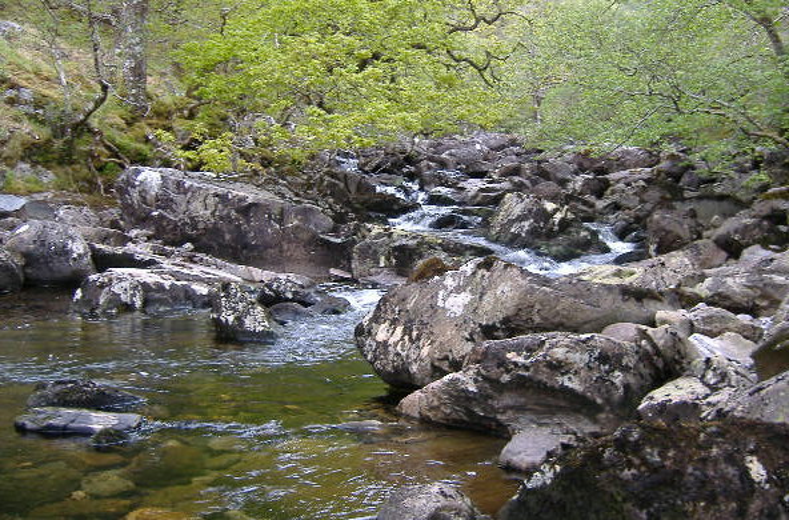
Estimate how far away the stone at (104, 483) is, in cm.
452.0
